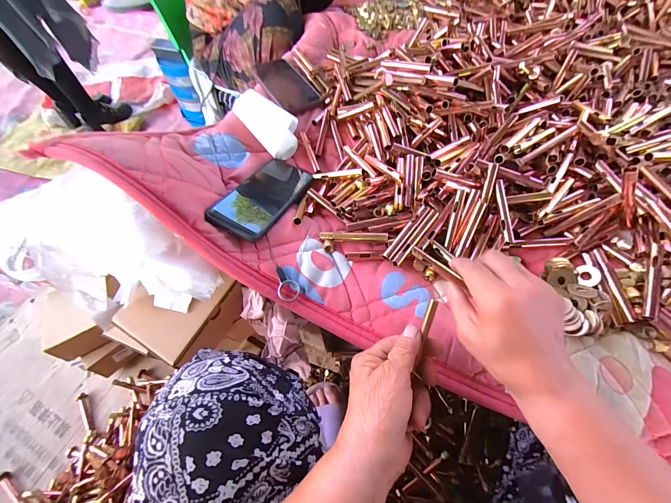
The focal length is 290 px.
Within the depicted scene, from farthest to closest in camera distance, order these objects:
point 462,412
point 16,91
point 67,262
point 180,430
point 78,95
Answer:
point 16,91, point 78,95, point 462,412, point 67,262, point 180,430

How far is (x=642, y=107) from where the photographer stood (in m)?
0.410

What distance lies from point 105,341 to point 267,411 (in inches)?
25.62

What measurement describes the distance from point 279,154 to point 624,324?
1.558ft

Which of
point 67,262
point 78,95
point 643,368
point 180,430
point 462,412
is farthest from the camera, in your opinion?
point 78,95

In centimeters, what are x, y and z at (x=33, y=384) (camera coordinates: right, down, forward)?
(-73.5, 32.3, 69.6)

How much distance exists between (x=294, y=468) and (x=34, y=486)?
0.768 meters

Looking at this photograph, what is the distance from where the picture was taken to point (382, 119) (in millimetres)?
425

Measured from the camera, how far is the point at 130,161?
327mm

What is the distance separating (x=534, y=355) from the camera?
202mm

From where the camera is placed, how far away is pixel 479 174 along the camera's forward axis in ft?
1.175

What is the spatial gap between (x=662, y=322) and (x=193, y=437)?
44.3cm

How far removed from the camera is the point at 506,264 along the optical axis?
0.235 meters

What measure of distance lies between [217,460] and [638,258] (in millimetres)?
464

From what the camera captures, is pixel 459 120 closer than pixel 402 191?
No

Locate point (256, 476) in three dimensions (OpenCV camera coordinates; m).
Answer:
(-0.060, 0.169, 0.215)

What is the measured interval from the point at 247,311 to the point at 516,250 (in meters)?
0.373

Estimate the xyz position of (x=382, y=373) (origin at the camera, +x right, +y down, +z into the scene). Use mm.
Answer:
(37, 95, 223)

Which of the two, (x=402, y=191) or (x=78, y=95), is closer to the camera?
(x=402, y=191)

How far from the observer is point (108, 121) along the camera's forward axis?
135.3cm

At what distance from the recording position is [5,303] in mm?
831

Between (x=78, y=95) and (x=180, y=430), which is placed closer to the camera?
(x=180, y=430)

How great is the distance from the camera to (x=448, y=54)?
468mm
